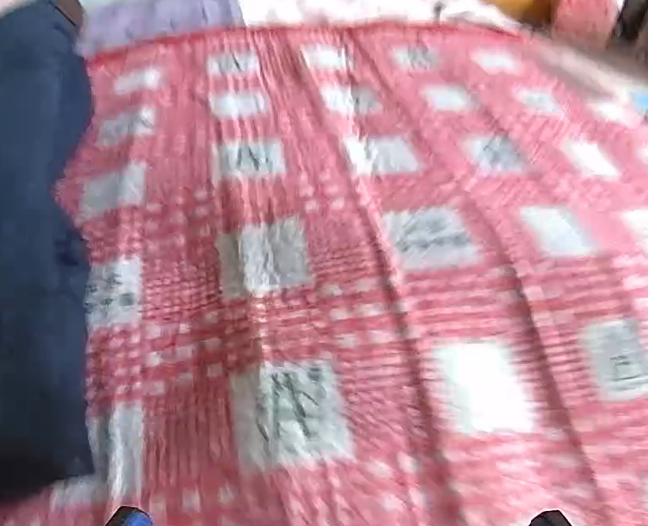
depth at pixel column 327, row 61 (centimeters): 39.5
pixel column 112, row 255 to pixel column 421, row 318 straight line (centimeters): 15.2
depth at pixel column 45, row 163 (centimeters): 16.8
